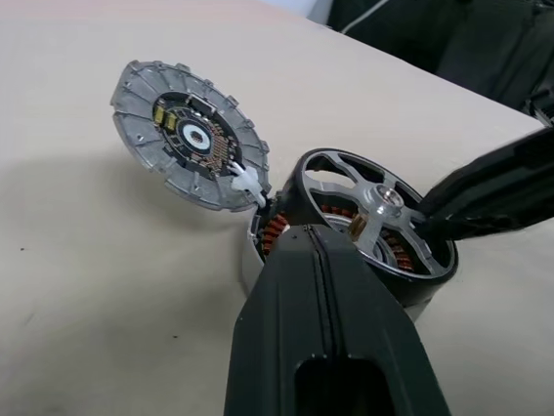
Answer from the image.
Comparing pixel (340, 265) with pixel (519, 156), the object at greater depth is pixel (519, 156).
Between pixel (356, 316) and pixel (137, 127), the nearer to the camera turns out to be pixel (356, 316).
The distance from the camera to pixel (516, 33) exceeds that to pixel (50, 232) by 84 centimetres.
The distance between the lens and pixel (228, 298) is 18 centimetres.
